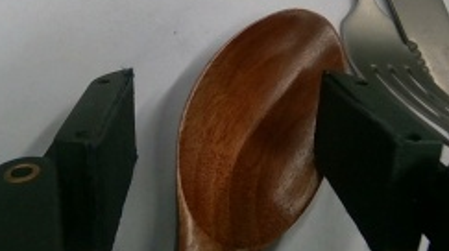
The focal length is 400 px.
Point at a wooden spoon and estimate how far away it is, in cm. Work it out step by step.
Location: (248, 179)
Endpoints: (179, 140), (315, 169)
Span in pixels = sqrt((315 - 179)^2 + (169 - 140)^2) = 139 px
True span ≈ 3.3 cm
Distance = focal length * true span / span in pixels = 400 * 3.3 / 139 = 9.5 cm
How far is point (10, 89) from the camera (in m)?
0.112
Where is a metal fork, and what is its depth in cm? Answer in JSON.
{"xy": [387, 59], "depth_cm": 13.1}
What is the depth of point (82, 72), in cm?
11.8
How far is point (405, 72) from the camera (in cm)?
12.9
